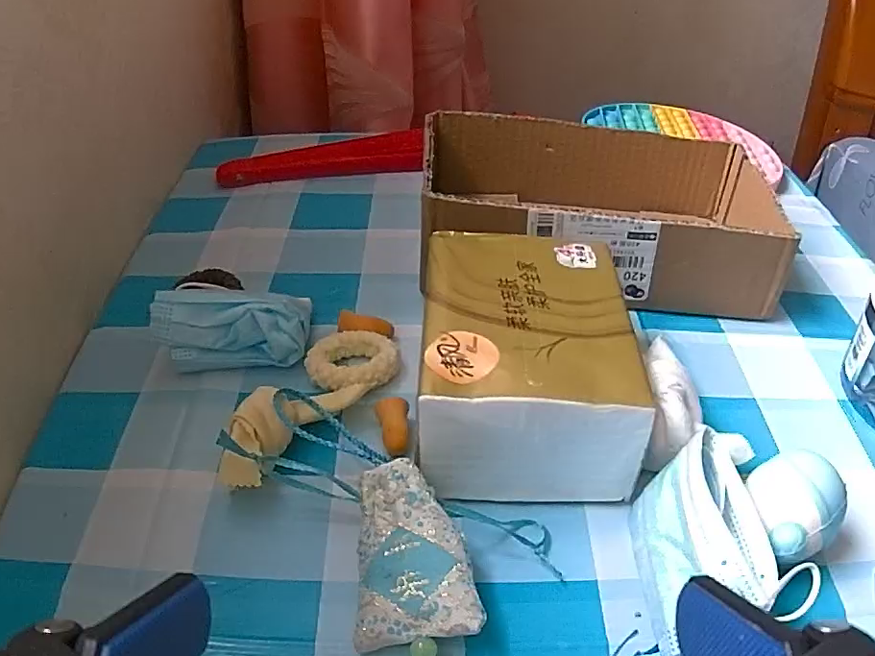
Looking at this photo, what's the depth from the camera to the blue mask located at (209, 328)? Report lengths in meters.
~0.358 meters
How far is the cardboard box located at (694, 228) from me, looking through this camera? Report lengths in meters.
~0.381 meters
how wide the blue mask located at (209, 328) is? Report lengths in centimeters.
~4.1 centimeters
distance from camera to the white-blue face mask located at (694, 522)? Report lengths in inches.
~10.1 inches
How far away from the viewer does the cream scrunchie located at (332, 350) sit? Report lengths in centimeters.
~37.3 centimeters
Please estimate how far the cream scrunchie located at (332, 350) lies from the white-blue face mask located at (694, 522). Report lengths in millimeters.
~207 millimeters
